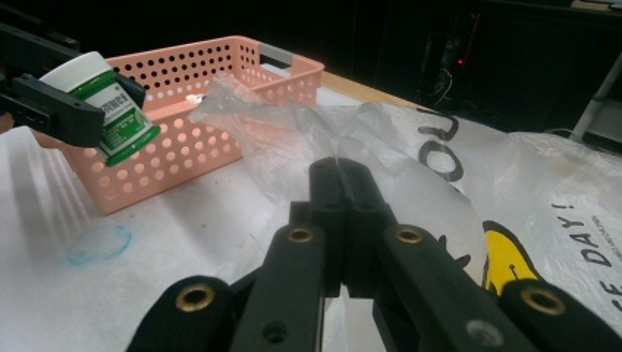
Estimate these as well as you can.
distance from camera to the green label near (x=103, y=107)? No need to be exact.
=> It's 17 centimetres away.
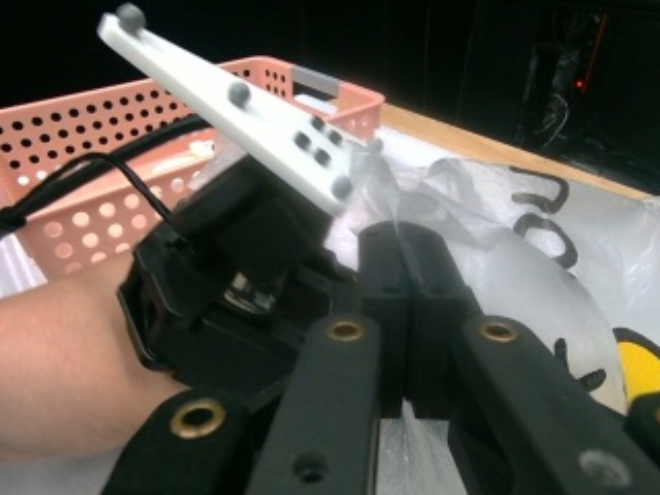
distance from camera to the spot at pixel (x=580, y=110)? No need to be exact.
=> It's 167 centimetres away.
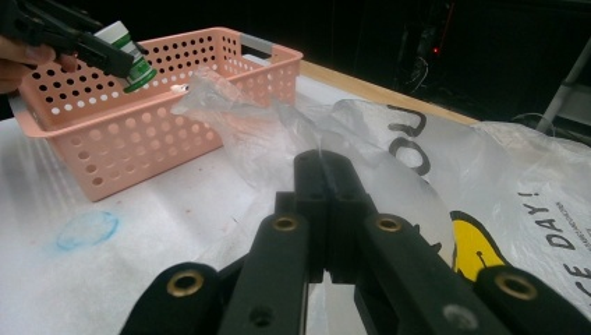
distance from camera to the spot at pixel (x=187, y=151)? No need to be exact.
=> It's 33 centimetres away.
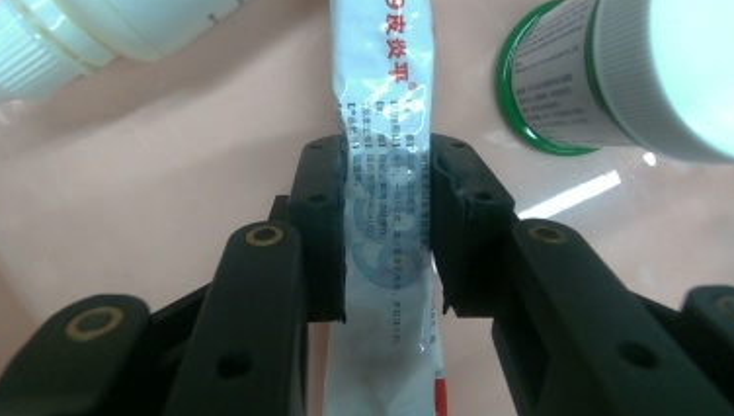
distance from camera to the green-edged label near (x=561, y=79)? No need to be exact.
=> It's 8 centimetres away.
